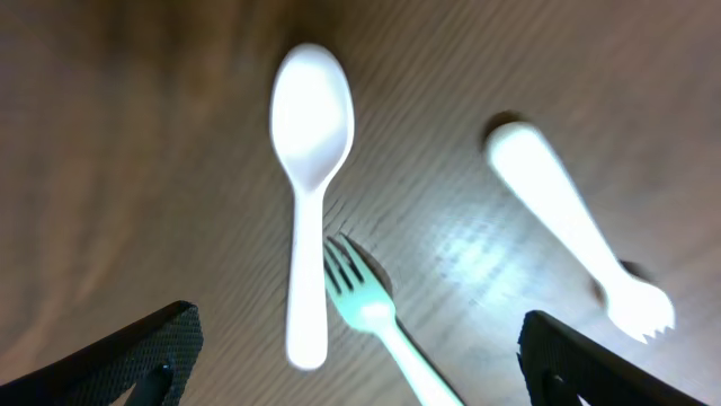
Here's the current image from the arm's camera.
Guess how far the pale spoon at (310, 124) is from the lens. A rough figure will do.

In camera coordinates, the pale spoon at (310, 124) has a depth of 14cm.

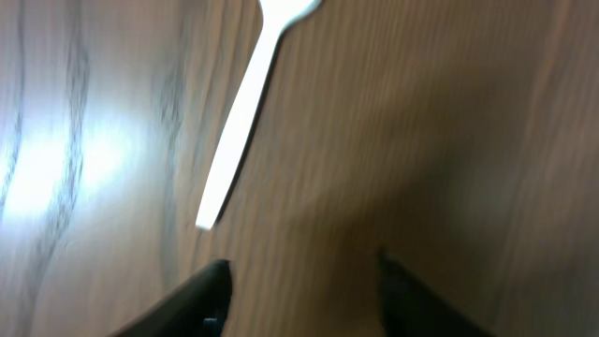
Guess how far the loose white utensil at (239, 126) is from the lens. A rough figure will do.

In camera coordinates, the loose white utensil at (239, 126) has a depth of 15cm.

